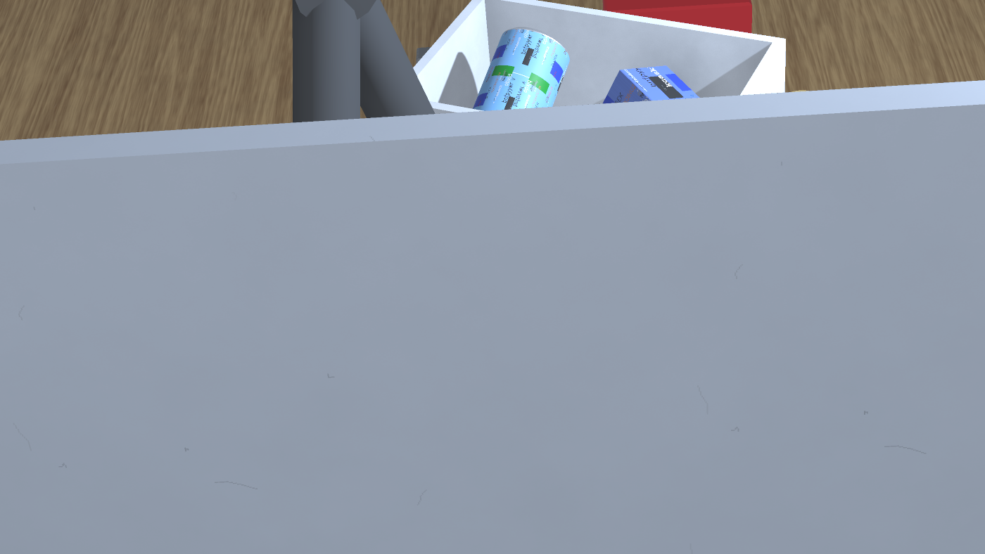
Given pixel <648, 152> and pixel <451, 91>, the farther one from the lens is pixel <451, 91>.
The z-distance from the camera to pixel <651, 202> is 90 centimetres.
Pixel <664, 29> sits 175 centimetres from the camera.
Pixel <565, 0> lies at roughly 384 centimetres from the camera.
